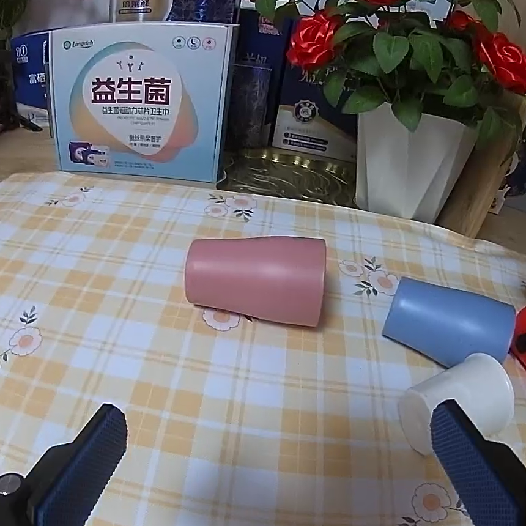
Would pulling the boxed product near [137, 92] toward the pink cup near [260, 277] mean dragging it to the left in the image?
(A) no
(B) yes
=> A
If the pink cup near [260, 277] is nudged a bit to the right in the camera view, does the horizontal gap between it and the blue cup near [447, 324] shrink?
(A) no
(B) yes
=> B
Sweeping your eyes across this photo in one direction, from which side, right or left, should you start so that the blue cup near [447, 324] is seen before the boxed product near [137, 92]?
(A) left
(B) right
=> B
Trimming the picture strip by strip from its bottom, does the blue cup near [447, 324] survive longer than the boxed product near [137, 92]?
(A) yes
(B) no
=> B
